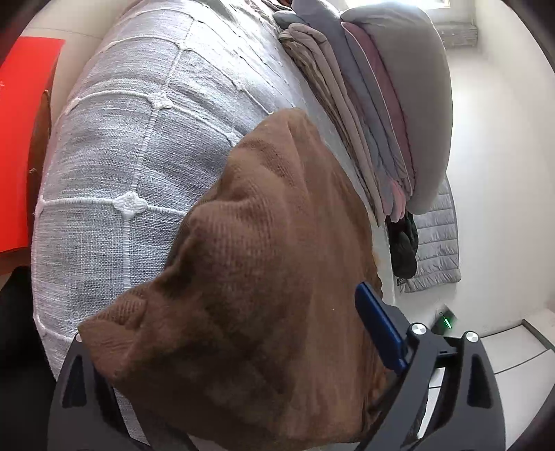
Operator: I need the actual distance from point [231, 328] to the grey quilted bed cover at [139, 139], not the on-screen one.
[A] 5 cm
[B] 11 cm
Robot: B
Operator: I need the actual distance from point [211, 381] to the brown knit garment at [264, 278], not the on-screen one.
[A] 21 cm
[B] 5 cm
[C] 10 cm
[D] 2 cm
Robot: B
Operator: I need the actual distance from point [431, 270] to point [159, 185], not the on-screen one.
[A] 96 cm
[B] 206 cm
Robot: B
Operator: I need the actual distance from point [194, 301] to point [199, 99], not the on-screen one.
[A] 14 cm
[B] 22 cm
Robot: A
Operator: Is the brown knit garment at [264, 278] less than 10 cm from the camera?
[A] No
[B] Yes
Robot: B
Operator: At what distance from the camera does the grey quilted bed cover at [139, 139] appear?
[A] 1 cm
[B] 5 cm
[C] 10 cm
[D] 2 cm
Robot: C
